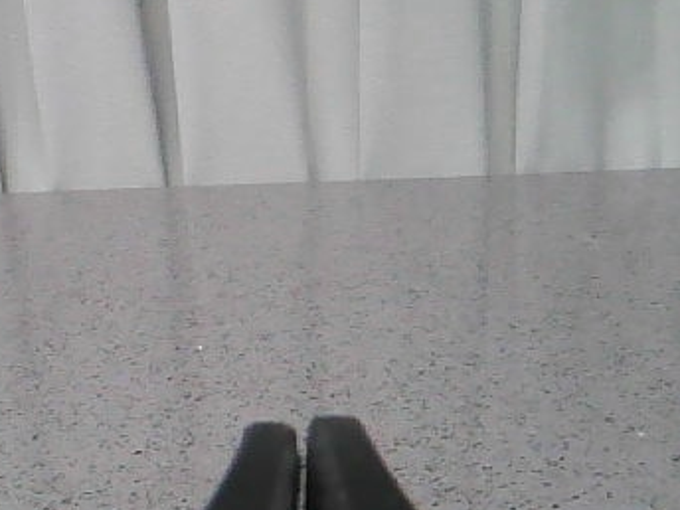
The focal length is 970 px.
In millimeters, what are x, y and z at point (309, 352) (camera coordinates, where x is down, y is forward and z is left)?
(49, 483, 15)

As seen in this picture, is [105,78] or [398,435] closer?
[398,435]

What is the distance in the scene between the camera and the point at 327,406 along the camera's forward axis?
16.93 inches

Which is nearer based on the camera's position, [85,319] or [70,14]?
[85,319]

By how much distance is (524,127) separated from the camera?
77.3 centimetres

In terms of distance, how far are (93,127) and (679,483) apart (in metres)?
0.547

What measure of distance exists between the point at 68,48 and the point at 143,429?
0.426 m

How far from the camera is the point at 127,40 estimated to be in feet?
2.455

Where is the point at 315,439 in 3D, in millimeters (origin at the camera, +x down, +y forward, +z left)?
(22, 114, 3)

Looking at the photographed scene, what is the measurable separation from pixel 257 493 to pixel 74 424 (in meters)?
0.345

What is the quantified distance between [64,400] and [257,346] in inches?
3.96

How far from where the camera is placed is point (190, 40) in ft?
2.453

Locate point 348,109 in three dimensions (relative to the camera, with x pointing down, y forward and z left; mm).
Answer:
(-116, 773, -7)

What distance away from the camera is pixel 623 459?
15.09 inches

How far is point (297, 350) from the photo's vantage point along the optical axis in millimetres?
486

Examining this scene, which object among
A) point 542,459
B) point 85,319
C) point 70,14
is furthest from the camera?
point 70,14

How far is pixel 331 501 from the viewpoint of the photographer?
0.098m

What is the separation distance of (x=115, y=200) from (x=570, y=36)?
1.215 feet

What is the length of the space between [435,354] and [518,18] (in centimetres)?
37.0

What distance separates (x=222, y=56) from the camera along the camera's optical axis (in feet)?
2.470

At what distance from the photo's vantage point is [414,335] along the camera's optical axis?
50.1 centimetres

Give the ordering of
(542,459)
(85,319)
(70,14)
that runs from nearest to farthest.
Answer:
(542,459)
(85,319)
(70,14)

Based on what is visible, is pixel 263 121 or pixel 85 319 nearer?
pixel 85 319
